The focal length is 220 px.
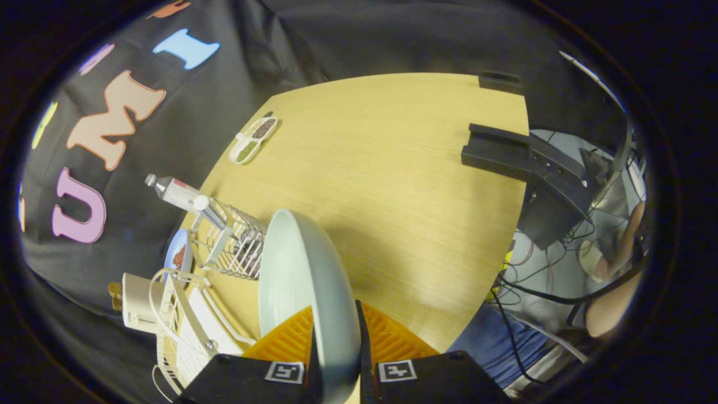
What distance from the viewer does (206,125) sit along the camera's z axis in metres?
0.641

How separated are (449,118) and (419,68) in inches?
28.48

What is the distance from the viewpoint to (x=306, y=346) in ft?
0.245

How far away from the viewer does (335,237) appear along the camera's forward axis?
0.247 metres

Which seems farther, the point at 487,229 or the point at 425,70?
the point at 425,70

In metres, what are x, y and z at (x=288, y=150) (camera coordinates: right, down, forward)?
(-0.139, -0.121, 0.408)

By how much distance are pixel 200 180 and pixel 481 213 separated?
934mm

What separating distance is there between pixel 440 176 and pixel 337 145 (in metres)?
0.180

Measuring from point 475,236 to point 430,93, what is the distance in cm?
27.6

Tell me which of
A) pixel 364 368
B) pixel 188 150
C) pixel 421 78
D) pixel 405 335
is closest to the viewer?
pixel 364 368

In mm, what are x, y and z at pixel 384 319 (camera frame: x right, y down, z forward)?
(16, 75, 103)

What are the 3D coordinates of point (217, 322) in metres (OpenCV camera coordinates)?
(-0.243, 0.234, 0.255)

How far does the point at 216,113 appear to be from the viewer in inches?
25.46

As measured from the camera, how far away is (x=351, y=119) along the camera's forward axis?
0.361 meters

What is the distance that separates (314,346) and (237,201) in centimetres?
42.3

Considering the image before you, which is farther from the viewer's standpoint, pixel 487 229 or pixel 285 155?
pixel 285 155

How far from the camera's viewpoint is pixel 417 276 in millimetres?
184

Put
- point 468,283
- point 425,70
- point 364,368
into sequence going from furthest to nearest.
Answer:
point 425,70, point 468,283, point 364,368

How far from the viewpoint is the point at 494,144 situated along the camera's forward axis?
193 millimetres

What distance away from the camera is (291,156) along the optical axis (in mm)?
389

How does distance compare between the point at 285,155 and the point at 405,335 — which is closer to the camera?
the point at 405,335

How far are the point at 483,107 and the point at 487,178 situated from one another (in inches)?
5.70

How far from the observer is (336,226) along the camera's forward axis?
255 mm
